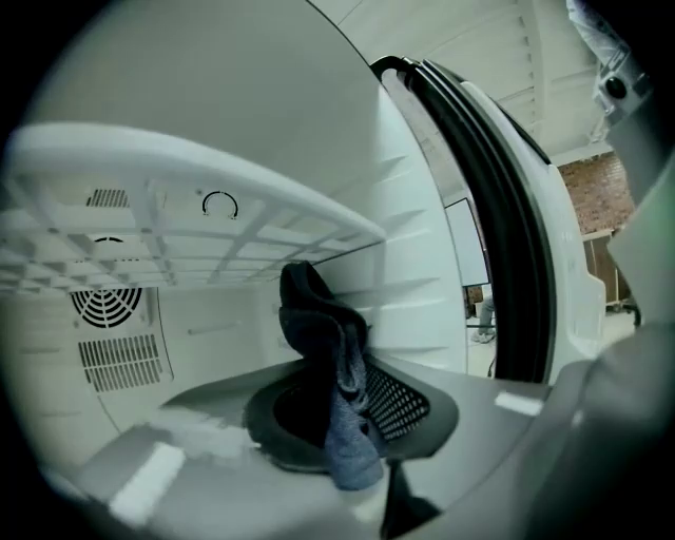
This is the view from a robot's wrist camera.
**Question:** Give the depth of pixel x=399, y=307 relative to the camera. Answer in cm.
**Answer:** 9.1cm

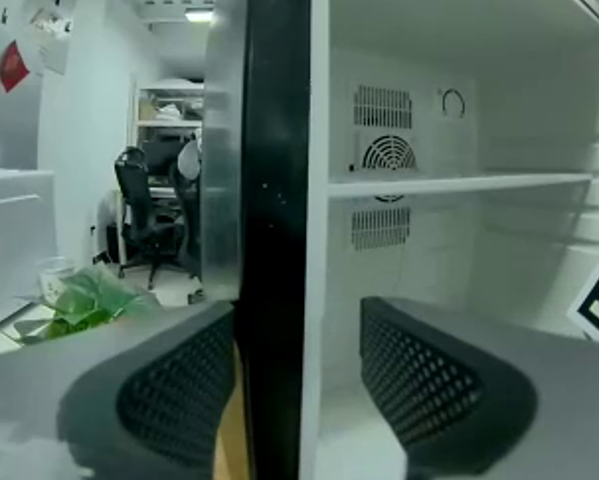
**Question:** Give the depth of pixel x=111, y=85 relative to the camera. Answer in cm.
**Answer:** 231.1cm

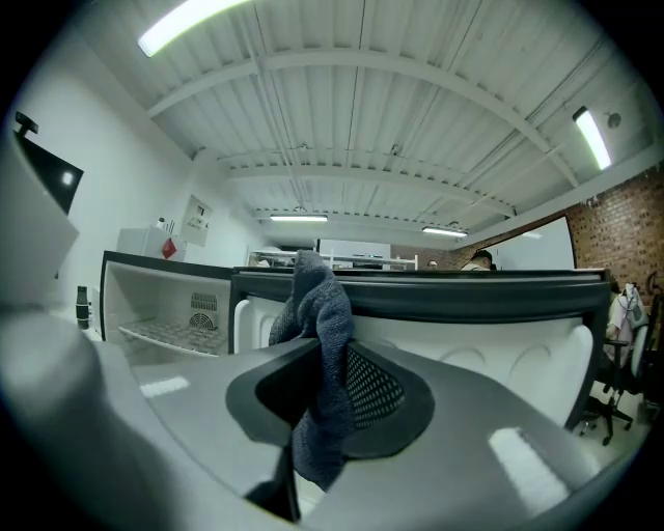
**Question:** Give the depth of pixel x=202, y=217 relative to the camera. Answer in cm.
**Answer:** 181.8cm

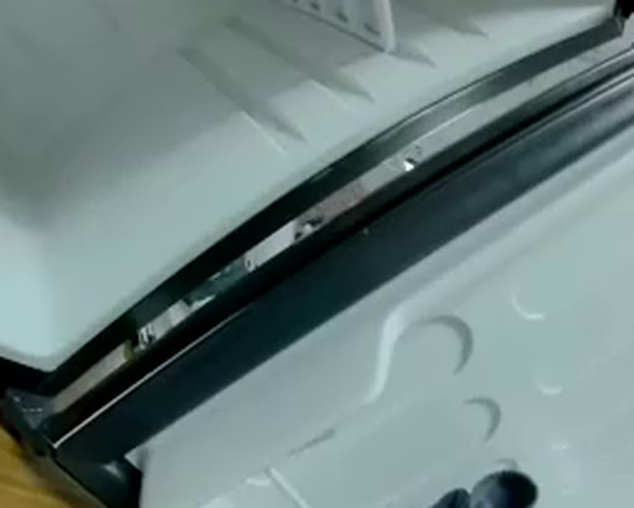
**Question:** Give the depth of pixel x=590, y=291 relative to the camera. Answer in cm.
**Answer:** 20.7cm

